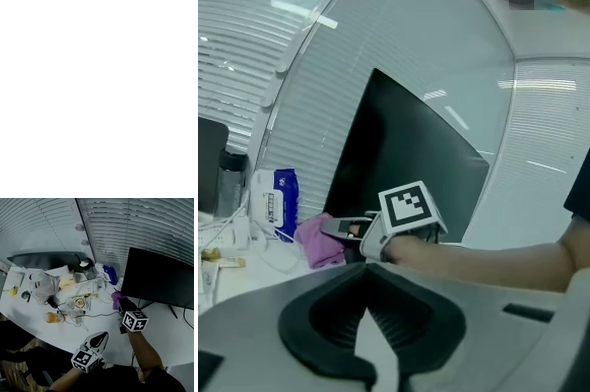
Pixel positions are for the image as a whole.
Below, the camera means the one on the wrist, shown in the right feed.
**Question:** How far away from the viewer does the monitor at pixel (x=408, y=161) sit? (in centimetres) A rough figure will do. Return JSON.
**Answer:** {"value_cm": 37}

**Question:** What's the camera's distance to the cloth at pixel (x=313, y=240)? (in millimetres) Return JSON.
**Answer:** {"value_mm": 235}

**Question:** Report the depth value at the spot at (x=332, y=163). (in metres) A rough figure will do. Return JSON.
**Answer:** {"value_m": 0.42}

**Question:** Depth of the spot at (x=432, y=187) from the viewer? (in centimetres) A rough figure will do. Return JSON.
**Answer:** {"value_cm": 45}

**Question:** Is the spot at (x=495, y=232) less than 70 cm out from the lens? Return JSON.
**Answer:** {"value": false}

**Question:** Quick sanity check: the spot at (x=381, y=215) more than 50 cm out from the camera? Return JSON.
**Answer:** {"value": false}

